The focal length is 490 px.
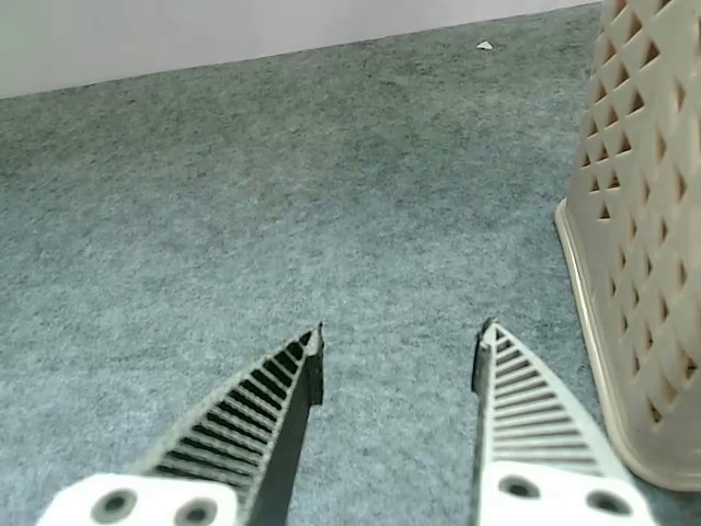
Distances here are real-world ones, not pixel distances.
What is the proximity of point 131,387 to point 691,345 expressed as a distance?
21.6 centimetres

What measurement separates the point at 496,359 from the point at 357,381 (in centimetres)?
11.3

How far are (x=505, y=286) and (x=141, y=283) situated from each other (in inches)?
7.48

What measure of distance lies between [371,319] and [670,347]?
0.402ft

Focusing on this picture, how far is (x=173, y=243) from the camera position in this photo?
0.940 ft

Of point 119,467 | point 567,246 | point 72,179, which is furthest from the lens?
point 72,179

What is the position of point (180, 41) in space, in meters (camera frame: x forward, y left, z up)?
(0.419, 0.143, 0.186)

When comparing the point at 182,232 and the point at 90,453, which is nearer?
the point at 90,453

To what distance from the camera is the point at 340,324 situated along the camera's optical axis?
0.23 m

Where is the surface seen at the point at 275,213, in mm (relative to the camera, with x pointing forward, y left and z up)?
(289, 44, 29)

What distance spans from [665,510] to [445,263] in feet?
0.42

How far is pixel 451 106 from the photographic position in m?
0.33

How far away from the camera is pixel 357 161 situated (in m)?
0.31

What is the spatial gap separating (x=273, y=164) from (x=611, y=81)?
204 mm

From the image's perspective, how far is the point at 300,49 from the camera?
0.42 m

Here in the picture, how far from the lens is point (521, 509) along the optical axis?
2.56 inches

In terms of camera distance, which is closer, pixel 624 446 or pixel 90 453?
pixel 624 446

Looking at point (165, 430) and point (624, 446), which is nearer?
point (624, 446)

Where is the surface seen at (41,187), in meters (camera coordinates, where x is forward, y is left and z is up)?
(0.348, 0.216, 0.052)

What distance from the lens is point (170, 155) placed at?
1.139 feet

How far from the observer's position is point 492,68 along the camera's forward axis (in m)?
0.35

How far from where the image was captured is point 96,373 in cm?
23.6

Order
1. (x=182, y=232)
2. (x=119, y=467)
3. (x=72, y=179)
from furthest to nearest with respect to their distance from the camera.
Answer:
(x=72, y=179), (x=182, y=232), (x=119, y=467)
